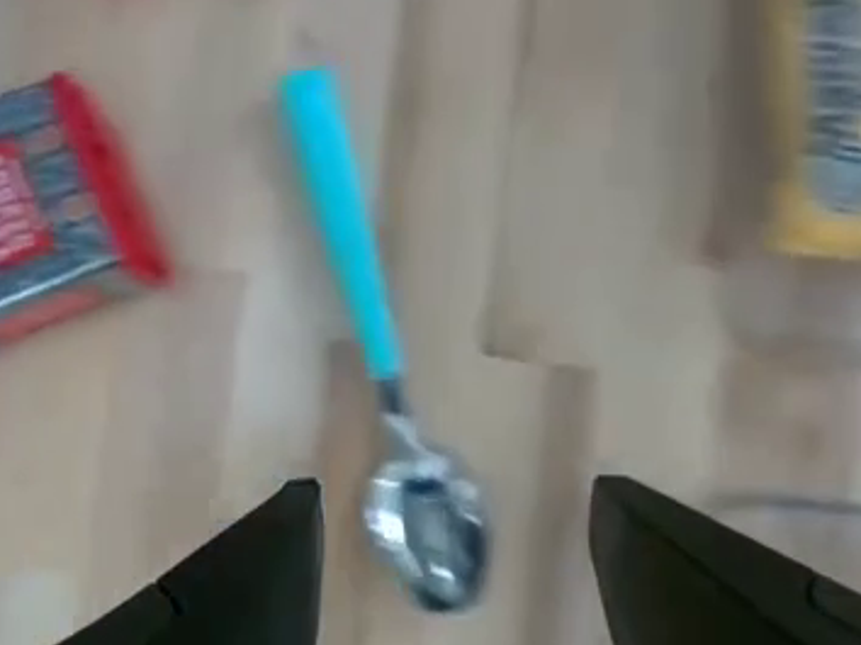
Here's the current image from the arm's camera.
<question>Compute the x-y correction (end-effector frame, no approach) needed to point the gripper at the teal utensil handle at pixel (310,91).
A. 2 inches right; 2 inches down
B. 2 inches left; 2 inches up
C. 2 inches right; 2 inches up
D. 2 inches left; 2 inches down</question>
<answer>B</answer>
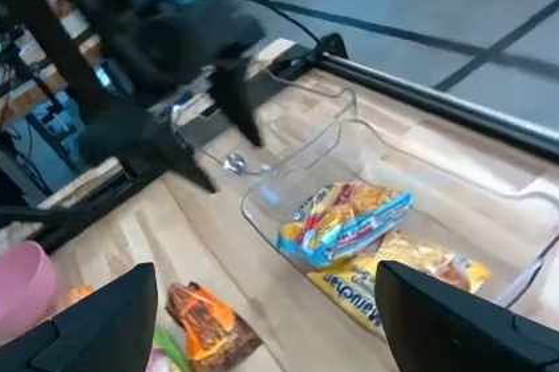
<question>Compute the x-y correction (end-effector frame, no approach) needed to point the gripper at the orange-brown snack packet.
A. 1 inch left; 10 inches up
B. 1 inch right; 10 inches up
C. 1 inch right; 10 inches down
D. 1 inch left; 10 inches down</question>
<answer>D</answer>
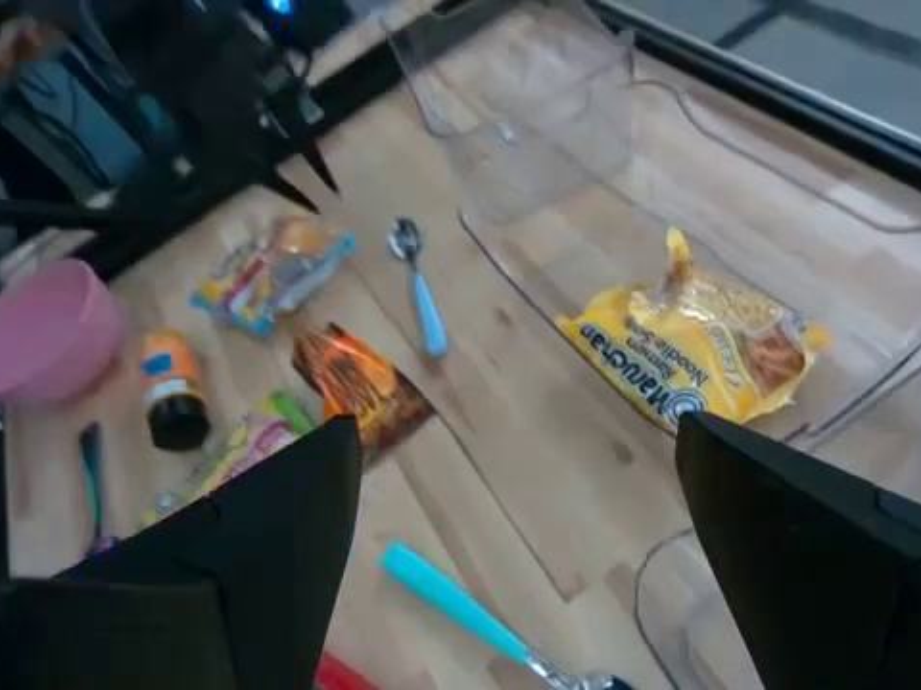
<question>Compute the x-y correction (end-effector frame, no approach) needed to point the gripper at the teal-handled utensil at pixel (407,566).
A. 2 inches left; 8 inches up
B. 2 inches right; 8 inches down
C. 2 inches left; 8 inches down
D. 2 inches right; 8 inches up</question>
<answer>C</answer>
